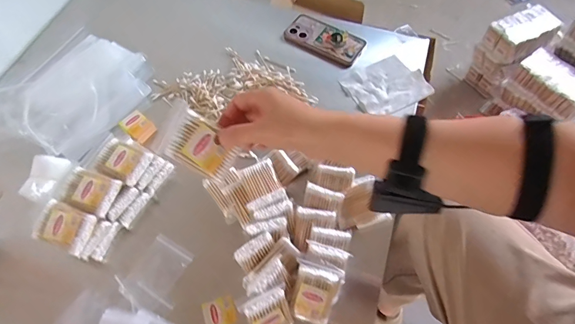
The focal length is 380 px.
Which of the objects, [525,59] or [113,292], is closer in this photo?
[113,292]

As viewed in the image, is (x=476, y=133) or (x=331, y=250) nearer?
(x=476, y=133)

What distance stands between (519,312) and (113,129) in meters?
0.663

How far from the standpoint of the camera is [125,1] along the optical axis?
87.0 centimetres

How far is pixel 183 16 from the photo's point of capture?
0.923 m

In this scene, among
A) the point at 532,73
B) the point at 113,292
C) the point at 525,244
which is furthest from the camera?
the point at 532,73

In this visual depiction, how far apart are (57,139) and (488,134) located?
0.637 metres

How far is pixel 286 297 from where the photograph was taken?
1.659ft

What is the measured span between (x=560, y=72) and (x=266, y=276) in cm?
104.4

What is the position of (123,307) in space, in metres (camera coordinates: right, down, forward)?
(-0.230, 0.204, 0.536)

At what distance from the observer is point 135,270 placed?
564 millimetres

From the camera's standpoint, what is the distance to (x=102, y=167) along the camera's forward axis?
58.1 cm

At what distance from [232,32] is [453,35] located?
35.68 inches

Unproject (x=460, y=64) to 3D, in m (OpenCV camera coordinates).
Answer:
(0.582, -0.325, 1.290)

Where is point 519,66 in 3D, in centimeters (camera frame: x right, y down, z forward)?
(65.2, -26.8, 107.6)

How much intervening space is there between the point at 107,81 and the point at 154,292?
15.61 inches

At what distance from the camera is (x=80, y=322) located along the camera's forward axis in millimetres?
525

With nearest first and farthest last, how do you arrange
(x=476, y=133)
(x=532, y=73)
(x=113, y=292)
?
(x=476, y=133)
(x=113, y=292)
(x=532, y=73)

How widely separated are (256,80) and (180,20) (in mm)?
344

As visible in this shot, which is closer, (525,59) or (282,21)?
(282,21)

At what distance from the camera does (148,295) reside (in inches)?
21.44

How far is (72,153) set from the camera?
2.119 ft

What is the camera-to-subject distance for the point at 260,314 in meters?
0.477
